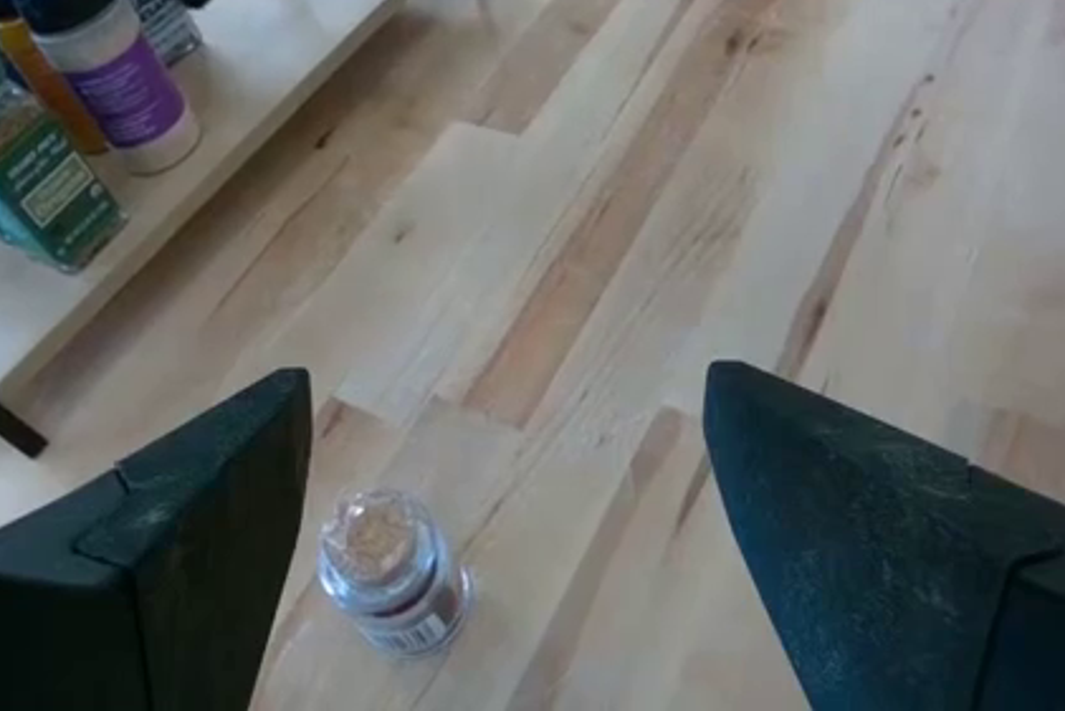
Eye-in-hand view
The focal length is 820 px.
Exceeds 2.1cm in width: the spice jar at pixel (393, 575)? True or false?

true

